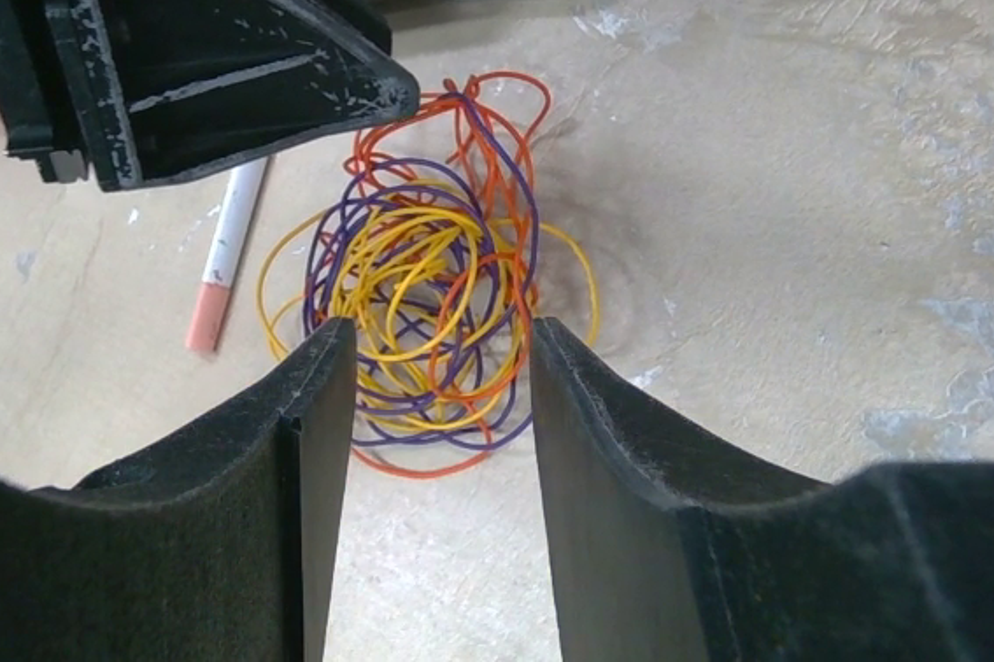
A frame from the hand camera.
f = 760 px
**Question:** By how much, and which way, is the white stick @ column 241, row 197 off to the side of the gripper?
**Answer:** 8.9 centimeters to the left, roughly.

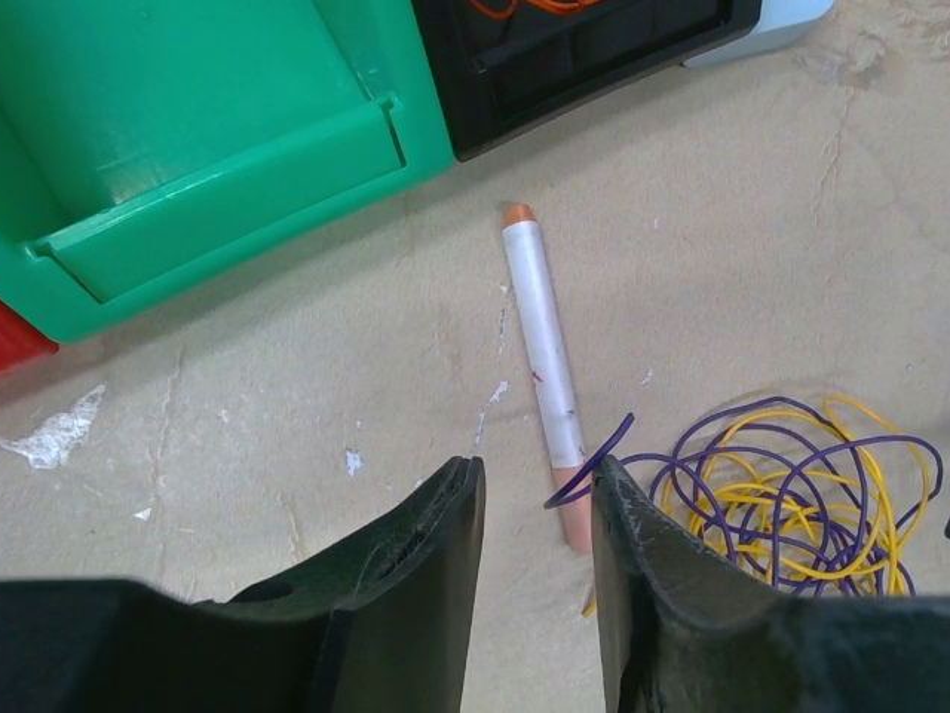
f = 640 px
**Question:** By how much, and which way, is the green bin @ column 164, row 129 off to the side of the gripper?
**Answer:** 12.2 centimeters to the left, roughly.

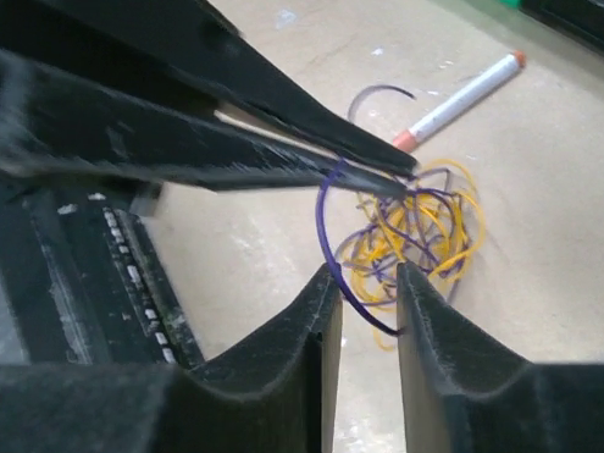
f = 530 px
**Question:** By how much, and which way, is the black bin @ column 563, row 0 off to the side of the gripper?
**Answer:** 11.9 centimeters to the right, roughly.

